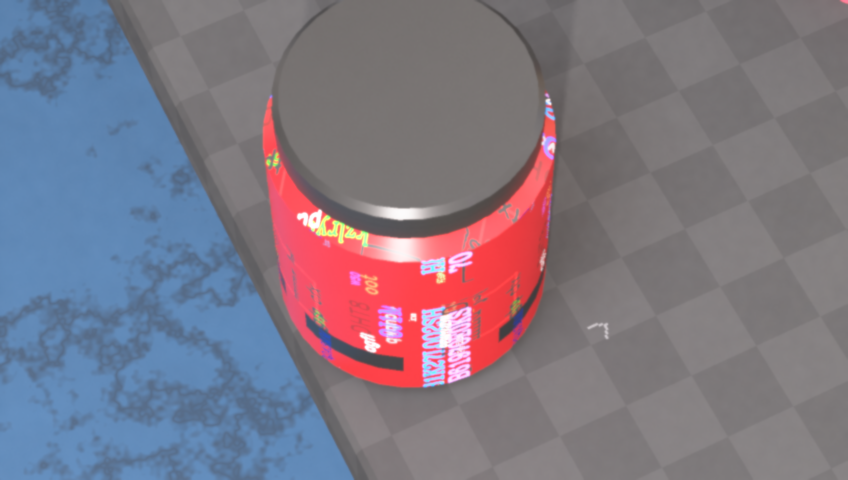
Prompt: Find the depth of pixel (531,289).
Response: about 29.6 inches

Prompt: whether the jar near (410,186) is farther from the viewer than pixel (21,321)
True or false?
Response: false

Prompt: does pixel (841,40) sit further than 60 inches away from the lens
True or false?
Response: false

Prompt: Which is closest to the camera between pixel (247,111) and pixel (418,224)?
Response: pixel (418,224)

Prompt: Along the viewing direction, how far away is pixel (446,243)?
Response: about 27.2 inches

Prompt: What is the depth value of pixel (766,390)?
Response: about 30.2 inches

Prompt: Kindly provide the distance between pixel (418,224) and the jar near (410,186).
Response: about 0.4 inches

